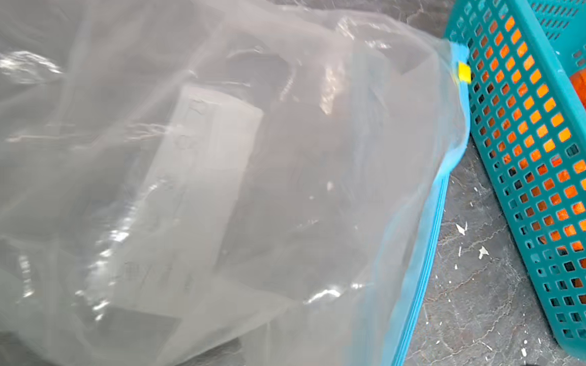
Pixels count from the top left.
Measure how far the surface at <541, 186> and the surface at <485, 71> are from each other.
Answer: 96 mm
Less than 100 mm from the camera: is that where the surface at <558, 208> is? (Y/N)
Answer: N
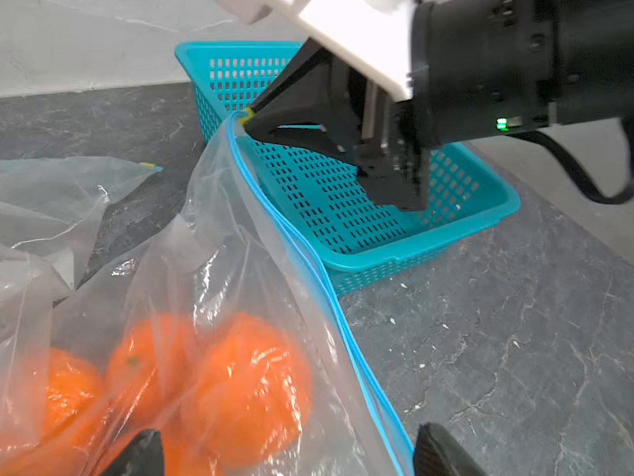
Measure how far the surface at <577, 270> and the surface at <386, 295> are from each other.
Answer: 292 mm
Less than 200 mm from the camera: is that where the surface at <485, 191> is? (Y/N)
Answer: N
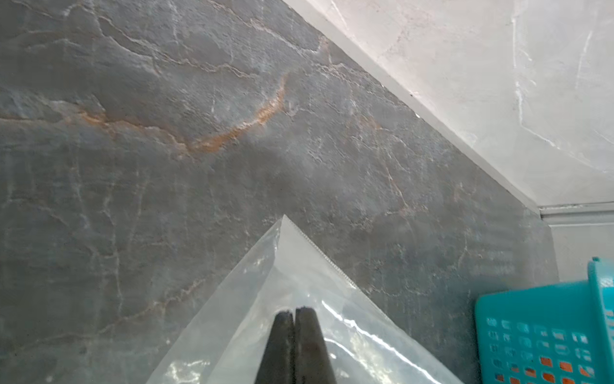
Measure how far the surface at <263, 213> and the surface at <454, 132> are from each other.
Answer: 355 mm
Less than 600 mm from the camera: is that where the surface at <454, 132> is? (Y/N)
Answer: Y
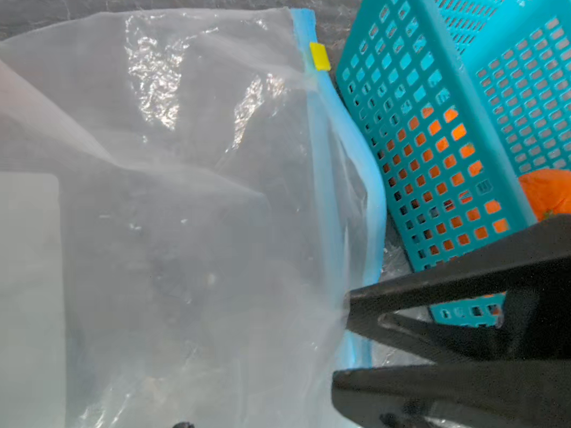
Measure how far the surface at <447, 139> and the surface at <475, 269> are from each other.
Answer: 117 mm
Less than 50 mm from the camera: is that where the surface at <537, 290> is? (Y/N)
Answer: N
